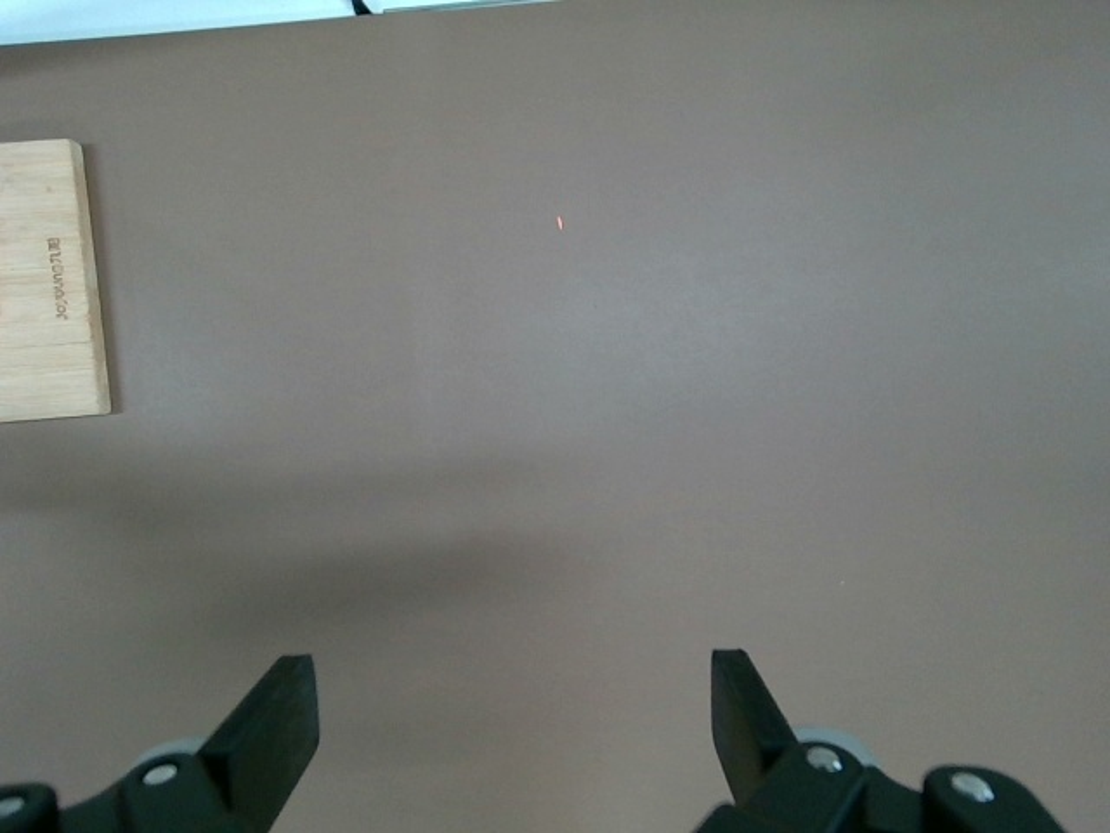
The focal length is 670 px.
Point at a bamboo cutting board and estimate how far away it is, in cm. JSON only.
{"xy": [52, 334], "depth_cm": 57.9}
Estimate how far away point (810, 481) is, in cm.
60.3
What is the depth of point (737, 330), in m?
0.59
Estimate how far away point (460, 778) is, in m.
0.62
